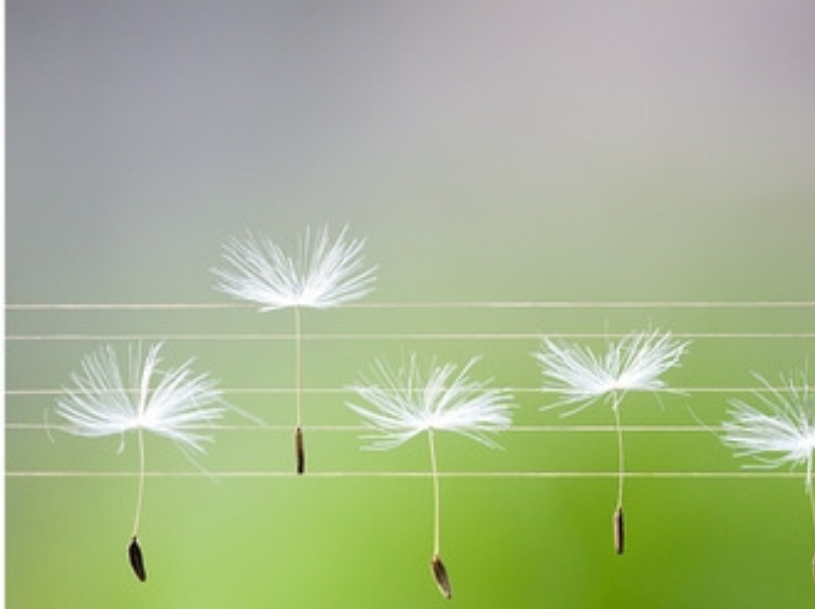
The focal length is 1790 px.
Input: Depth estimate for the dandelion seed hanging from wire at (296, 285), please. Reply in plain English.
Output: Close to 109 millimetres.
Input: Would the spot at pixel (276, 16) be more than 90 millimetres from the camera in this shot?
Output: yes
Input: What's the z-distance of the spot at pixel (43, 214) from the camera? Reply in plain English.
Output: 115 millimetres from the camera.
Input: Along the viewing direction, how far away is the spot at pixel (781, 347)? Reply in plain English.
Output: 115 millimetres.
Input: Where along the depth axis is the spot at pixel (707, 350), counting from the camera? Reply in plain English.
Output: 115 millimetres.
